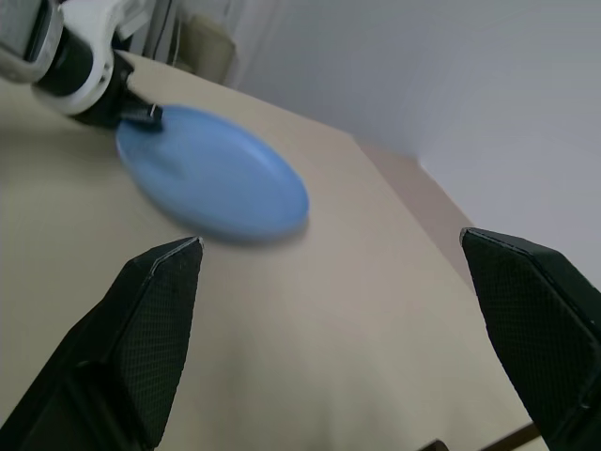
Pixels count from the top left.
Camera distance of point (157, 147)?
1: 25 cm 2: 36 cm 3: 11 cm 4: 17 cm
2
Not the pixel distance, the real one: how far is point (241, 363) from point (134, 415)?
1: 9 cm 2: 71 cm 3: 18 cm 4: 36 cm
3
what is distance between point (329, 330) and point (114, 45)
1: 18 cm 2: 30 cm 3: 48 cm 4: 11 cm
2
Camera-to-point (134, 415) range?
1: 6 cm 2: 4 cm
1
What distance is point (329, 330) from the camera at?
1: 30 cm 2: 61 cm
1
Give me the depth of point (290, 162).
1: 51 cm 2: 92 cm 3: 15 cm 4: 28 cm
1
Pick the nearer of point (114, 45) and point (397, 207).
1: point (397, 207) 2: point (114, 45)
2
